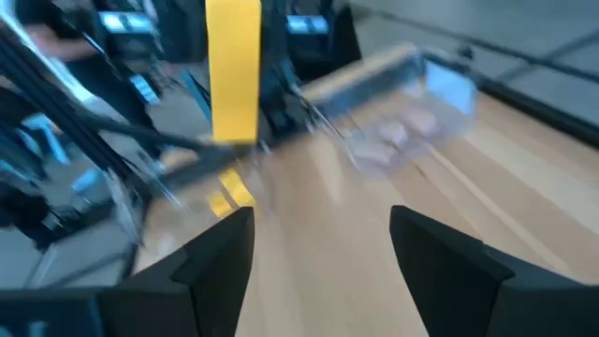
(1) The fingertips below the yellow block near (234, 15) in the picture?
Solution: Yes.
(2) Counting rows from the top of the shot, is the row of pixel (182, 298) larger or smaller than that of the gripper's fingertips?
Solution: Larger.
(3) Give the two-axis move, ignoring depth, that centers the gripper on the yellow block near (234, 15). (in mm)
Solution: Left: 44mm / up: 74mm.
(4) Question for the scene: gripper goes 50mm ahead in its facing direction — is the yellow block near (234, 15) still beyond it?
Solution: Yes.
